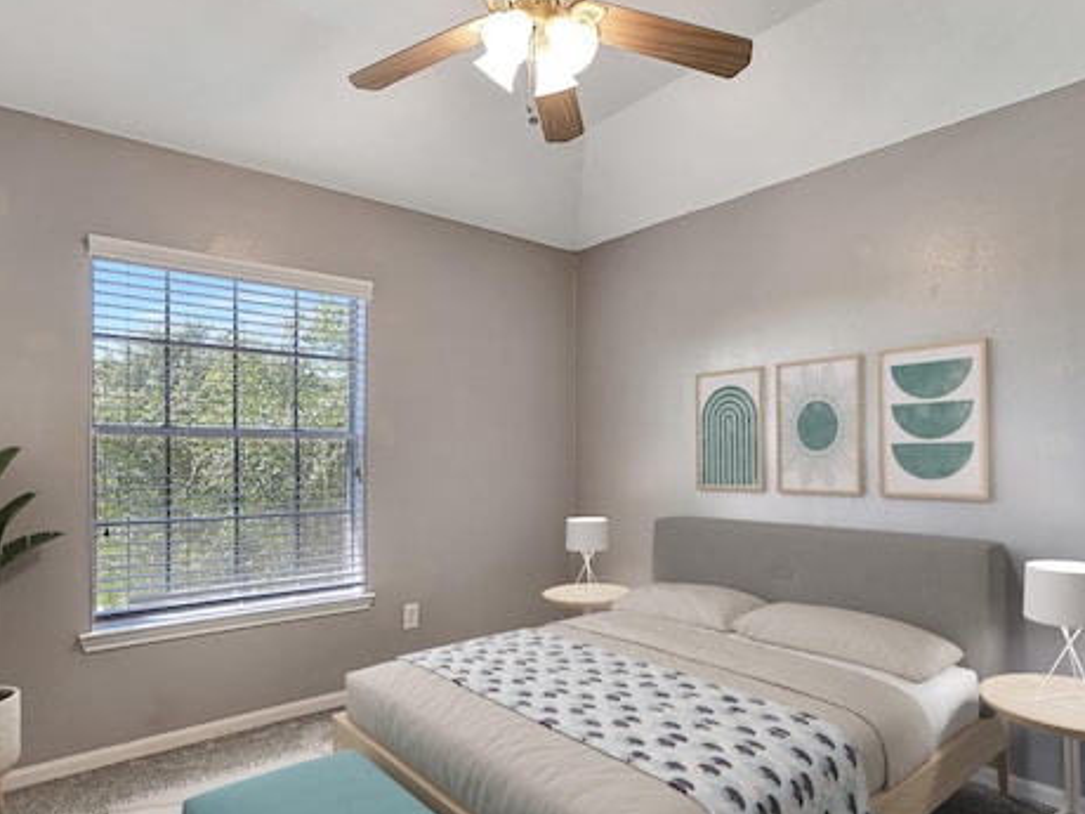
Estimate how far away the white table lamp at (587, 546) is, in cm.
391.4
